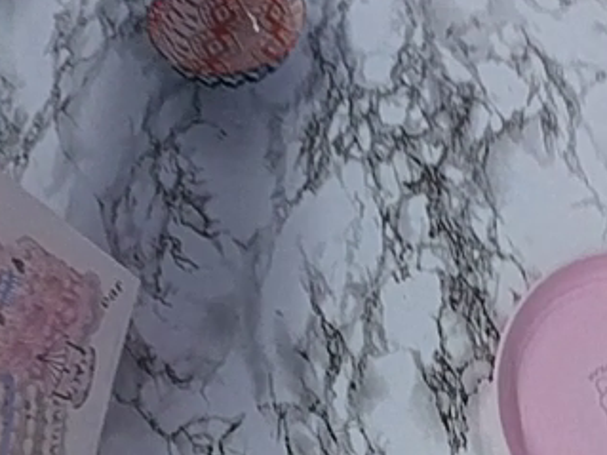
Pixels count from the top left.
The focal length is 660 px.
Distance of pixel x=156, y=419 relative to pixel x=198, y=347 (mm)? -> About 54 mm.
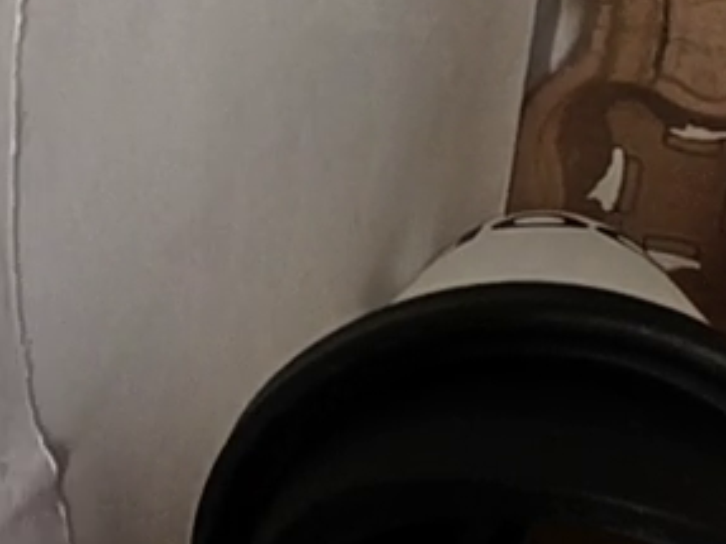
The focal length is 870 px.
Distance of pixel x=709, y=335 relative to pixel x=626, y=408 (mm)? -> About 13 mm.
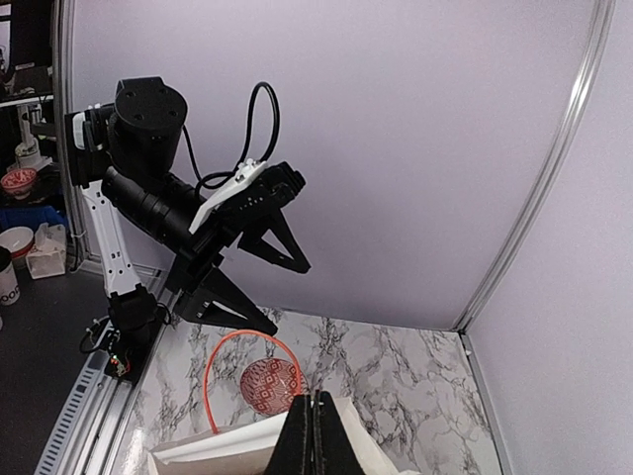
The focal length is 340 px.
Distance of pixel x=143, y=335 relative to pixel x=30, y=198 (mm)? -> About 550 mm.
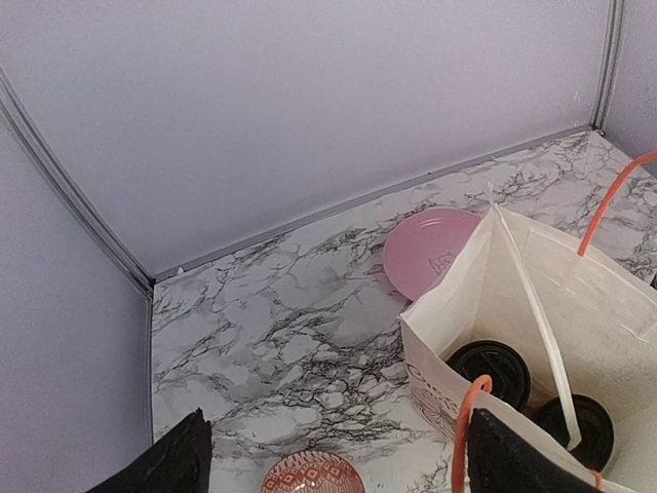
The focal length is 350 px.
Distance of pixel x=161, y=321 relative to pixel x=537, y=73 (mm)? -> About 910 mm.
